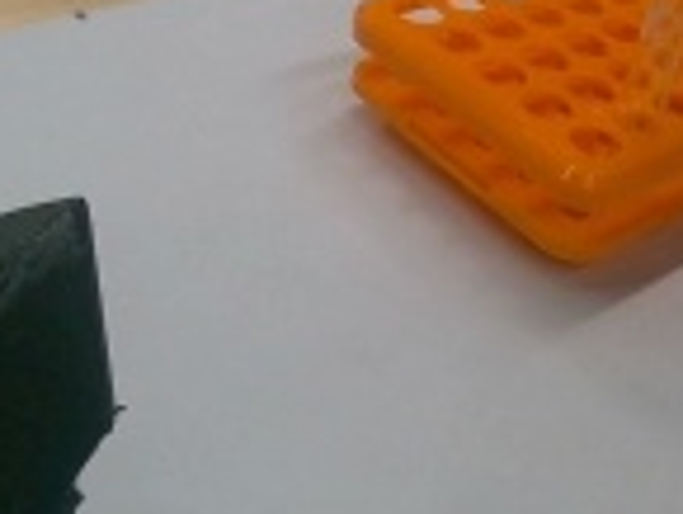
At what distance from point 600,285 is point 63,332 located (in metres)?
0.281

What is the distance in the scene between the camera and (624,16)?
1.271ft

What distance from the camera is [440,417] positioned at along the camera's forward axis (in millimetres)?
294

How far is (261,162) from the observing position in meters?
0.375

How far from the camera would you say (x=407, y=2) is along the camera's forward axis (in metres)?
0.375

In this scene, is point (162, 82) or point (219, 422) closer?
point (219, 422)

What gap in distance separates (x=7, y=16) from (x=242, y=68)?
118 mm

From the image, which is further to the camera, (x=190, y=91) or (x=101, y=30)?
(x=101, y=30)

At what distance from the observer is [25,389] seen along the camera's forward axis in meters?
0.081

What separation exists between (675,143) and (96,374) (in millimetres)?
275

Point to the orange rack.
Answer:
(638, 77)

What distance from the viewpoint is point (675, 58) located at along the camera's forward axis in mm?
305

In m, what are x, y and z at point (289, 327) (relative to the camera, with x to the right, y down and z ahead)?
(-0.014, 0.021, 0.315)

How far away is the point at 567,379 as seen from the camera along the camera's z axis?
1.011ft

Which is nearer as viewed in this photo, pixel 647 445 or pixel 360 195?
pixel 647 445

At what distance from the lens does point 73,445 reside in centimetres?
8.7

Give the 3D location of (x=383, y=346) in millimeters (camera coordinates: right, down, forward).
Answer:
(14, 27, 312)

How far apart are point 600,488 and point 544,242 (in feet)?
0.288
